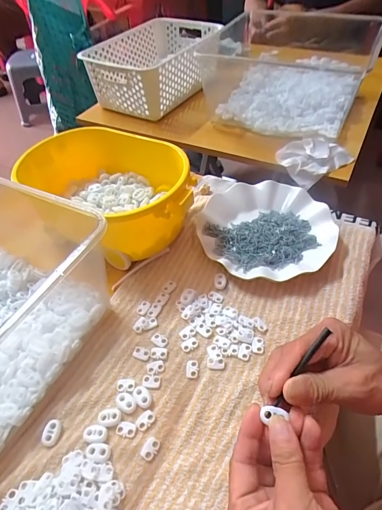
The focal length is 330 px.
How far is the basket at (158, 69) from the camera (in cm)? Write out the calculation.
Edges: (91, 84), (221, 25)
Real size ~ 34.0 cm
Size in the image = sqrt((221 - 91)**2 + (84 - 25)**2) = 143 px
Depth = focal length * real size / size in the image = 330 * 34.0 / 143 = 78.5 cm
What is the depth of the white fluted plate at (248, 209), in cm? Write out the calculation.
Edges: (196, 231), (338, 231)
Real size ~ 20.3 cm
Size in the image = 338 - 196 = 142 px
Depth = focal length * real size / size in the image = 330 * 20.3 / 142 = 47.2 cm
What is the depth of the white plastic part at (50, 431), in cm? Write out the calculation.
Edges: (56, 419), (46, 447)
Real size ~ 2.8 cm
Size in the image = sqrt((56 - 46)**2 + (447 - 419)**2) = 30 px
Depth = focal length * real size / size in the image = 330 * 2.8 / 30 = 30.8 cm
